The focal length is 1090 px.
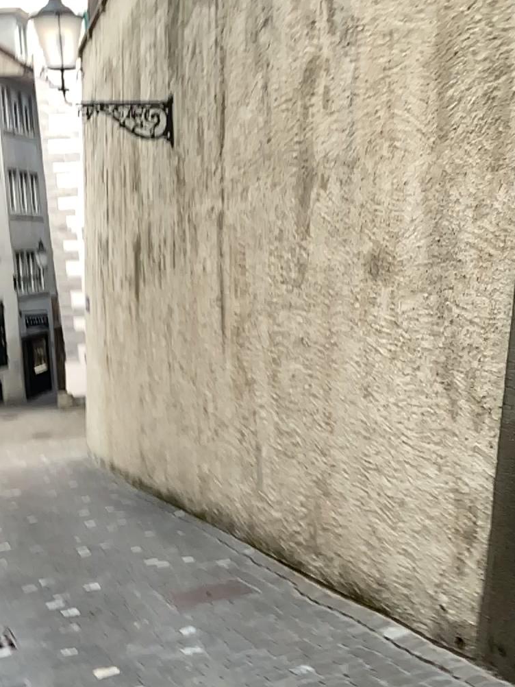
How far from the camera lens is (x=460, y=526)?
433cm

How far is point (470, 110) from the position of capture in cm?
408

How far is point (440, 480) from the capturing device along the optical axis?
4.51 m

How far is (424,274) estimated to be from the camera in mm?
4578

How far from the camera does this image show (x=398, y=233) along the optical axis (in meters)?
4.81

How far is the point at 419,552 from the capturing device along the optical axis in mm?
4782
